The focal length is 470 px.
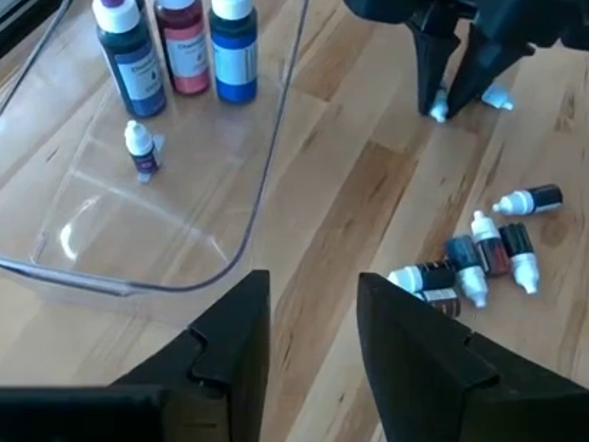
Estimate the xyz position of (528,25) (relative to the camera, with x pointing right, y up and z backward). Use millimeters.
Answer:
(140, 118, -281)

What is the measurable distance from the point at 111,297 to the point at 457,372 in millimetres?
286

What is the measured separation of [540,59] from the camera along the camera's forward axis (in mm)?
435

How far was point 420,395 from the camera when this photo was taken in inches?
2.88

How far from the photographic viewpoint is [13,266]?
1.030ft

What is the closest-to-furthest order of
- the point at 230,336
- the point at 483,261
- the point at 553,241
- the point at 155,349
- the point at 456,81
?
1. the point at 230,336
2. the point at 155,349
3. the point at 483,261
4. the point at 553,241
5. the point at 456,81

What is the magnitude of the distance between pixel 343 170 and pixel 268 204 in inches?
2.60

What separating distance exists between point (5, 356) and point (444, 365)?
308mm

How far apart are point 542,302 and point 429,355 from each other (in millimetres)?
300

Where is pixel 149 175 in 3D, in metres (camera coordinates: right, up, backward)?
(-0.112, 0.035, -0.353)

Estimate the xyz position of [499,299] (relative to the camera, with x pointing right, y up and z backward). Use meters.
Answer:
(0.141, -0.054, -0.325)

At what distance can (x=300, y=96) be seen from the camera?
1.305ft

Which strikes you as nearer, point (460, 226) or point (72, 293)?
point (72, 293)

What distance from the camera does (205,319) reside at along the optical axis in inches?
3.06

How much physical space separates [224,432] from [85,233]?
0.31 m

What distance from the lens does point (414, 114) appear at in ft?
1.30

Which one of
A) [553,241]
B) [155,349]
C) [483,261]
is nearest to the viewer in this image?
[155,349]

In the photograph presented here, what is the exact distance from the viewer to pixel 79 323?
0.980 ft

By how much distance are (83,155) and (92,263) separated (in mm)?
94

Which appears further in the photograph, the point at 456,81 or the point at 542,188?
the point at 456,81

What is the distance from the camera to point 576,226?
1.165ft

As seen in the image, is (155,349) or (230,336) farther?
(155,349)

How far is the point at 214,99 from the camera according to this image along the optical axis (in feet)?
1.28
